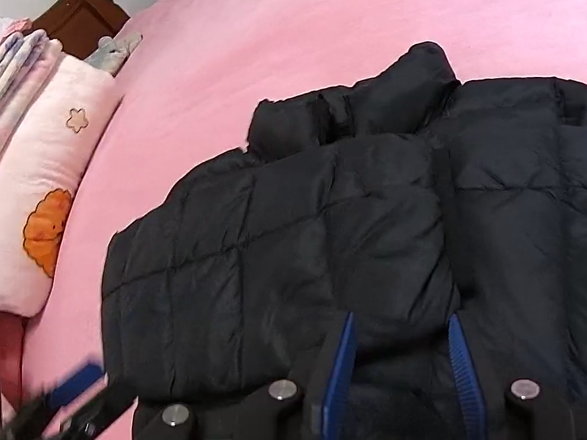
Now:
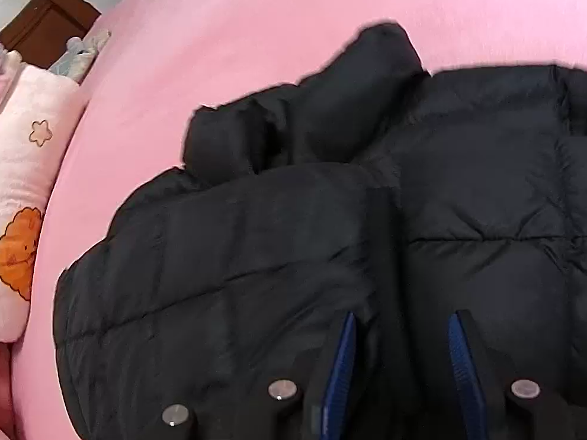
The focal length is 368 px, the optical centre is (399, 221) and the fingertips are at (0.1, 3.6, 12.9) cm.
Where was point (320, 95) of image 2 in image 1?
[379, 92]
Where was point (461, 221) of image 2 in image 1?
[489, 177]
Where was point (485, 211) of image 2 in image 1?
[505, 170]
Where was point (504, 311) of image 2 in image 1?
[518, 231]
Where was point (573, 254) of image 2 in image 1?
[566, 197]
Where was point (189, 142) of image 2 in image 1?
[255, 126]
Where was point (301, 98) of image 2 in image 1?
[361, 94]
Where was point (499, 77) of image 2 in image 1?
[513, 85]
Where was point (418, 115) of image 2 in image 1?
[454, 112]
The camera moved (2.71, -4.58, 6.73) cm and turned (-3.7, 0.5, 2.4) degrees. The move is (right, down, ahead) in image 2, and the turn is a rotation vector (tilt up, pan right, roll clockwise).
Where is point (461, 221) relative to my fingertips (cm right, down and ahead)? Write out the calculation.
In image 1: (489, 177)
Lens distortion: small
Without the rotation = (489, 177) rotated by (3.7, -0.5, -2.4) degrees = (484, 149)
Parallax in y = 149 - 221 = -72 px
Pixels from centre = 149 - 221 = -72 px
Depth = (focal length * move down - pixels from centre * move ahead) / parallax = (368 * (-4.58) - (-72) * 6.73) / (-72) = (-1685.44 - (-484.56)) / (-72) = -1200.88 / (-72) = 16.7 cm
Right of the camera = (x - centre x) * depth / focal length = (461 - 399) * 16.7 / 368 = 2.8 cm
Down from the camera = (y - centre y) * depth / focal length = (221 - 221) * 16.7 / 368 = 0.0 cm
From the fingertips = (right, down, depth) - fingertips = (2.8, 0.0, 16.7) - (0.1, 3.6, 12.9) = (2.7, -3.6, 3.8) cm
Is that point where the fingertips would close? no
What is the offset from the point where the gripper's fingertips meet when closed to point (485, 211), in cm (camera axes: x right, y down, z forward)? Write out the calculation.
In image 1: (505, 170)
Lens distortion: small
Without the rotation = (505, 170) rotated by (3.7, -0.5, -2.4) degrees = (500, 141)
Parallax in y = 141 - 211 = -70 px
Pixels from centre = 141 - 221 = -80 px
Depth = (focal length * move down - pixels from centre * move ahead) / parallax = (368 * (-4.58) - (-80) * 6.73) / (-70) = (-1685.44 - (-538.4)) / (-70) = -1147.04 / (-70) = 16.4 cm
Right of the camera = (x - centre x) * depth / focal length = (485 - 399) * 16.4 / 368 = 3.8 cm
Down from the camera = (y - centre y) * depth / focal length = (211 - 221) * 16.4 / 368 = -0.4 cm
From the fingertips = (right, down, depth) - fingertips = (3.8, -0.4, 16.4) - (0.1, 3.6, 12.9) = (3.7, -4.0, 3.5) cm
Is that point where the fingertips would close? no
